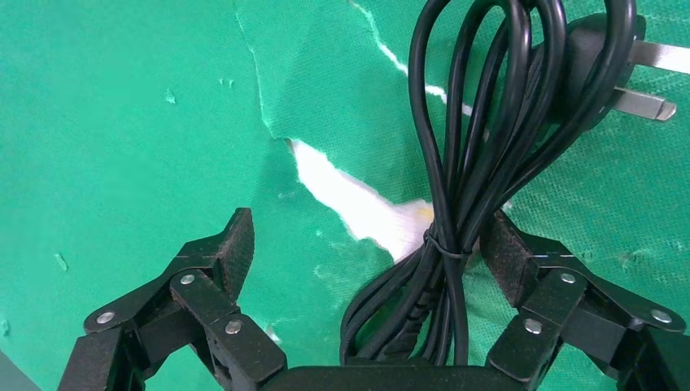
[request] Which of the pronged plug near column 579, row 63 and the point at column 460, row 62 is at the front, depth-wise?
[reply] Comparing how far the pronged plug near column 579, row 63 and the point at column 460, row 62 are from the camera, the nearer is the pronged plug near column 579, row 63.
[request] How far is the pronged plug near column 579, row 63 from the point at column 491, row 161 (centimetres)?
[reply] The distance from the pronged plug near column 579, row 63 to the point at column 491, row 161 is 3.7 centimetres.
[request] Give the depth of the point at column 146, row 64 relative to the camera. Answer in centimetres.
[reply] The camera is separated from the point at column 146, row 64 by 19.1 centimetres.
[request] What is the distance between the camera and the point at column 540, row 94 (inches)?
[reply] The point at column 540, row 94 has a depth from the camera of 4.2 inches.
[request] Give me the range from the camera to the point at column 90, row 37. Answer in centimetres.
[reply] The distance from the camera to the point at column 90, row 37 is 19.9 centimetres.
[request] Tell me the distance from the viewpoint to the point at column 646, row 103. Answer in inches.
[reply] The point at column 646, row 103 sits 3.9 inches from the camera.
